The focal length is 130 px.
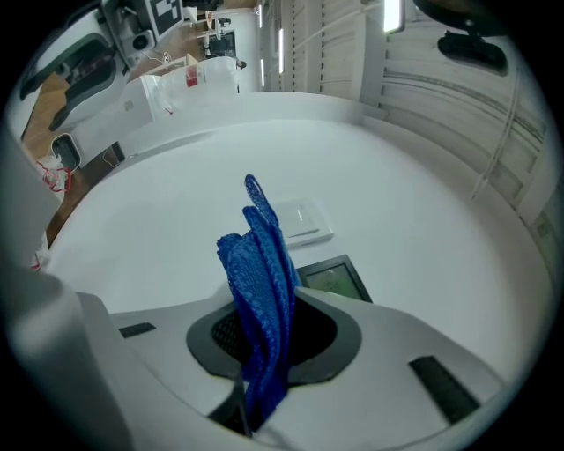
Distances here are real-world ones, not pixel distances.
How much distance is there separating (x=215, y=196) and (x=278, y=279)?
0.239 metres

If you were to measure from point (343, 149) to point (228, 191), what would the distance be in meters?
0.463

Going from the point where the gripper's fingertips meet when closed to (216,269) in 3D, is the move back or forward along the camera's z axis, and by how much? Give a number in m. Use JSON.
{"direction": "forward", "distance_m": 0.044}

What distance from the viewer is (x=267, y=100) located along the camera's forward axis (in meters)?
0.876

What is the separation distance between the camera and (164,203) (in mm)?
246

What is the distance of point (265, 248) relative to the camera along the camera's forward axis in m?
0.083

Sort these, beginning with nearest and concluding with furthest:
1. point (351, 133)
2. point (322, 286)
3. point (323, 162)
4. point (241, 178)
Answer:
1. point (322, 286)
2. point (241, 178)
3. point (323, 162)
4. point (351, 133)

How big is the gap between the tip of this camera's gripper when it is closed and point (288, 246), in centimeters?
6.9

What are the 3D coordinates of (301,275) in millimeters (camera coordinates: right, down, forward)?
(21, 56, 135)

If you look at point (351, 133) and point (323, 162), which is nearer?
point (323, 162)

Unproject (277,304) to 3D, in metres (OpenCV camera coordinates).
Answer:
(-0.003, 0.046, 0.069)

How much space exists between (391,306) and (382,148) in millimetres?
768

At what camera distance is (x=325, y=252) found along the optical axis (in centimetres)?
16.8

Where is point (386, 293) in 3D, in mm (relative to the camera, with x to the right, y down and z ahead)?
(126, 86, 125)

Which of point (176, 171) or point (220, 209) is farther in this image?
point (176, 171)

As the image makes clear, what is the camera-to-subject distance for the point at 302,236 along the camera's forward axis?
0.176 m

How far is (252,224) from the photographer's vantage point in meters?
0.091

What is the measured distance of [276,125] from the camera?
31.19 inches

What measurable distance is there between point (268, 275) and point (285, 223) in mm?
121

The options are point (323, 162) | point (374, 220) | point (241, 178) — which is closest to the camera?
point (374, 220)

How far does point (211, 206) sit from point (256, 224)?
18.6 centimetres

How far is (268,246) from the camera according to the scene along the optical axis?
8.6 centimetres

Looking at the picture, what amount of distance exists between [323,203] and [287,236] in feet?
0.339

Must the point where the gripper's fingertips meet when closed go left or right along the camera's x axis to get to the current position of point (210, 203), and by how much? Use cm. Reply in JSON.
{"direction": "left", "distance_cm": 13.3}

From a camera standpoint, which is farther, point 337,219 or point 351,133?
point 351,133

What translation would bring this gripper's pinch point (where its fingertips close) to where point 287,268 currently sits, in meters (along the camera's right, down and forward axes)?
(0.011, -0.023, -0.020)

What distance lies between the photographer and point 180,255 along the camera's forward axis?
16.3 centimetres
